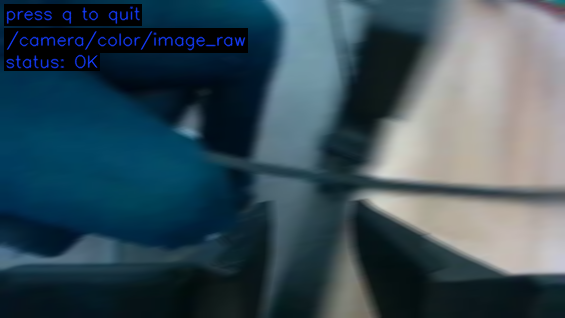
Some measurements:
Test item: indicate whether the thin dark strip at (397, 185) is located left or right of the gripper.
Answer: right
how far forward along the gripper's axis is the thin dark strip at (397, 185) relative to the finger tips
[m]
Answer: about 0.010 meters
